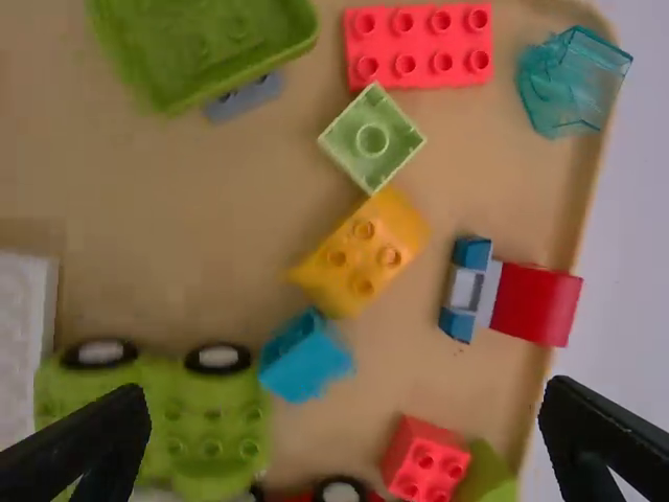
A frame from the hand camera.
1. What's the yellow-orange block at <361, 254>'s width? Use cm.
3.3 cm
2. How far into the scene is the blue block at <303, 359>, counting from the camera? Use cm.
17.1 cm
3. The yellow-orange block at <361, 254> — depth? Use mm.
173 mm
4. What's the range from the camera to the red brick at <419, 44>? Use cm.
17.1 cm
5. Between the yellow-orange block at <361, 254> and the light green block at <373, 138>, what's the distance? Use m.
0.048 m
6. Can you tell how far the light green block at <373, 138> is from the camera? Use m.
0.165 m
